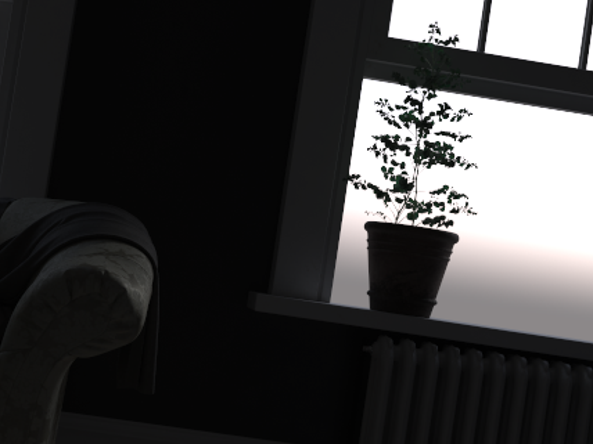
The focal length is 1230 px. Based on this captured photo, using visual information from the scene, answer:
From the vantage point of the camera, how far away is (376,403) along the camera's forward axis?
4644mm

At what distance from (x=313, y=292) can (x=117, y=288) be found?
174 centimetres

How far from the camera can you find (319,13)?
488 centimetres

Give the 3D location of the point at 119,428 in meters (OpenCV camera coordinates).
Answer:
(-0.70, 0.82, 4.85)

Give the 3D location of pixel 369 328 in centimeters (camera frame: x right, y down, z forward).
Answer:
(29, 43, 502)

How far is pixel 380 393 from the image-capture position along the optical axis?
4633 mm

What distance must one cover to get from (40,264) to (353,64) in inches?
71.6

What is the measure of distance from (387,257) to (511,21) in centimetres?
113

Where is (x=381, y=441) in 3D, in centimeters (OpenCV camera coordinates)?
(32, 83, 464)

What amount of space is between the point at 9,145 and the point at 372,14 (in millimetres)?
1529

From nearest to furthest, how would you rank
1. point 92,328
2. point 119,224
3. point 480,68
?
point 92,328 → point 119,224 → point 480,68

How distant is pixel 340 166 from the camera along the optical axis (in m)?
4.92

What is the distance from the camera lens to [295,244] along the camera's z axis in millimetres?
4847

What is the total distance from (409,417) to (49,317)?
204 cm

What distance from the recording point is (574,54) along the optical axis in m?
5.08

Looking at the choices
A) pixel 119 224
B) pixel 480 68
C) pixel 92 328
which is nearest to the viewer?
pixel 92 328

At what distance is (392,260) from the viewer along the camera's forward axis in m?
4.75

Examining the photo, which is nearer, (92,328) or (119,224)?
(92,328)

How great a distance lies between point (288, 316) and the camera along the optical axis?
16.3 ft

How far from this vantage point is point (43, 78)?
15.5ft

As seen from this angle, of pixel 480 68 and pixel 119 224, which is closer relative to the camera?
pixel 119 224

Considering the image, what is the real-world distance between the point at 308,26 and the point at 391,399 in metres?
1.52
